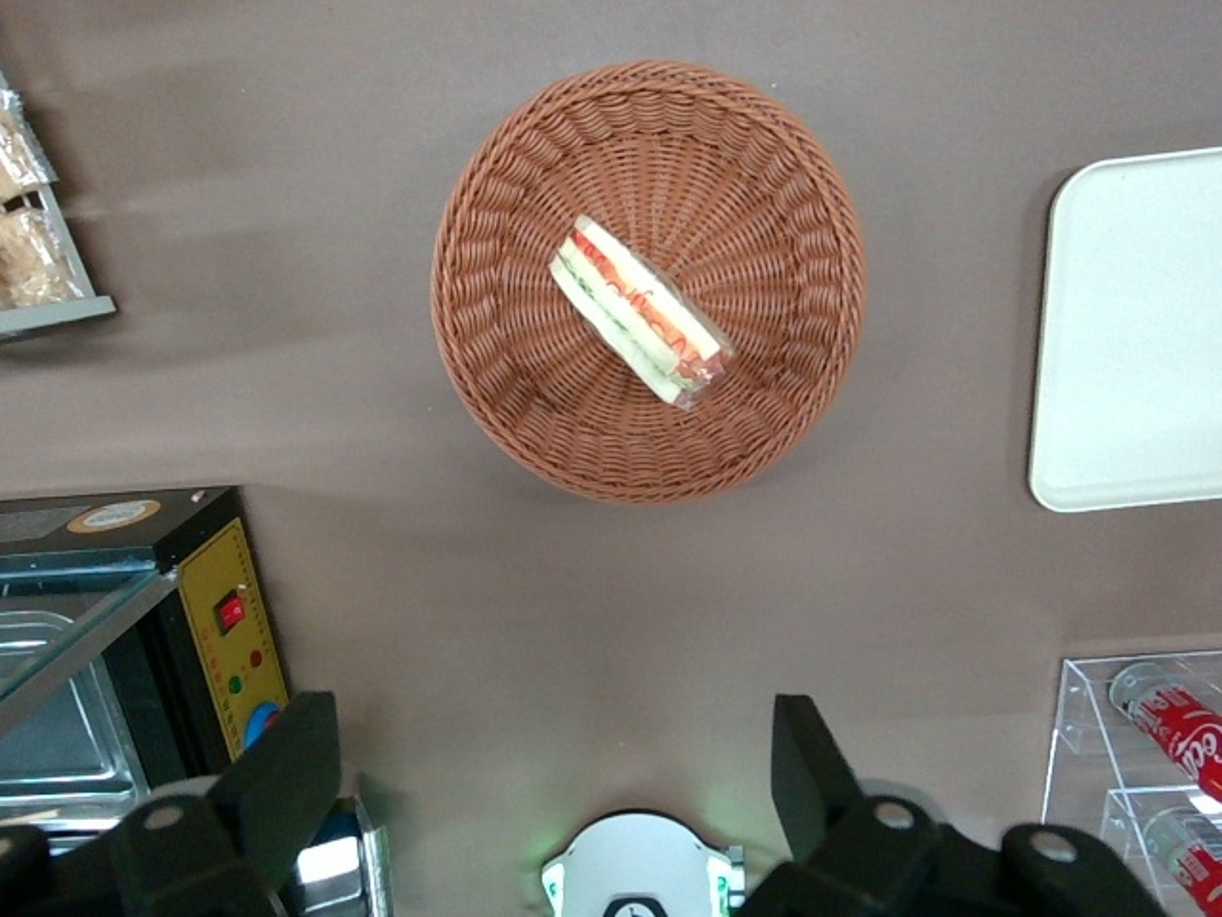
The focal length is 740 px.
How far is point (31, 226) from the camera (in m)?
0.52
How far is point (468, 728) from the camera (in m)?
0.69
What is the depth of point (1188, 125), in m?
0.51
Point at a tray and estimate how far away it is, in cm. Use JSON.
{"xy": [1129, 346], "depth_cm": 55.9}
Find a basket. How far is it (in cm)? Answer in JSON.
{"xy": [501, 392], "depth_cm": 54.2}
